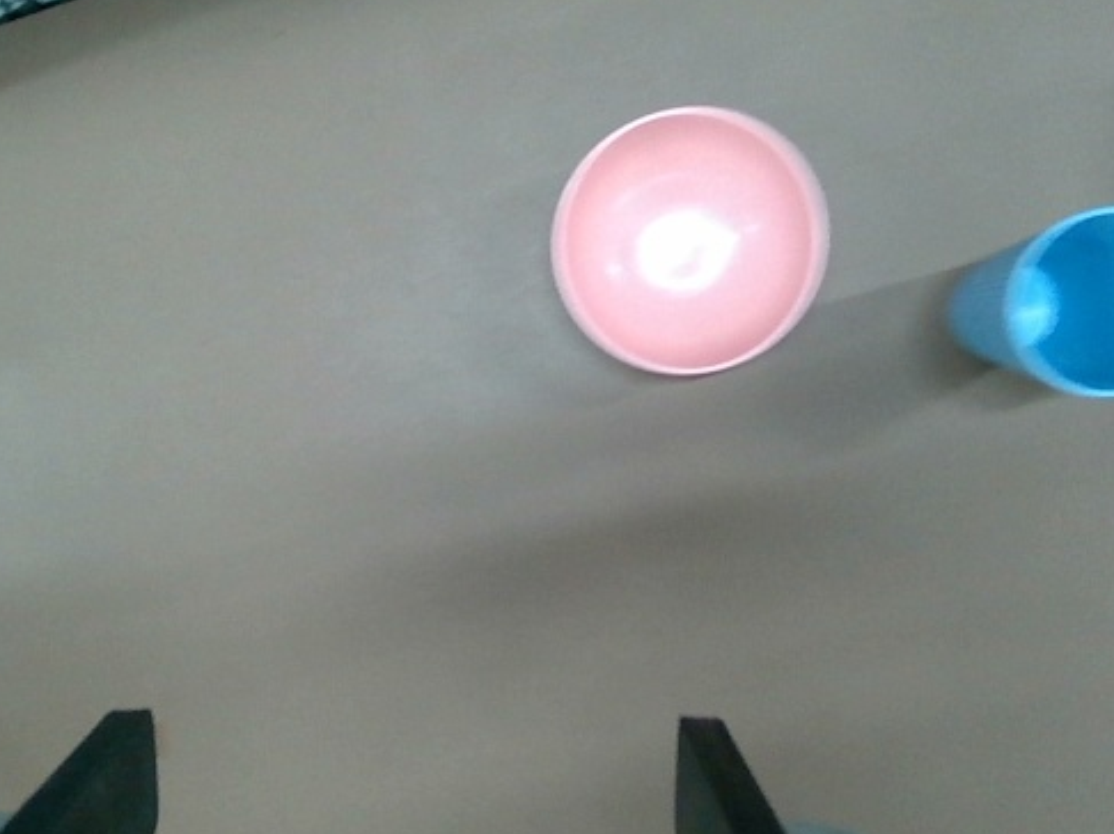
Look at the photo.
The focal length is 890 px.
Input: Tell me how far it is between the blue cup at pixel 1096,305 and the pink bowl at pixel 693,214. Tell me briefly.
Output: It comes to 0.211 m.
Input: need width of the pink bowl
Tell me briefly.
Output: I'd estimate 0.142 m.
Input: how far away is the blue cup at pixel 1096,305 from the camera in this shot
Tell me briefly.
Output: 0.452 m from the camera.
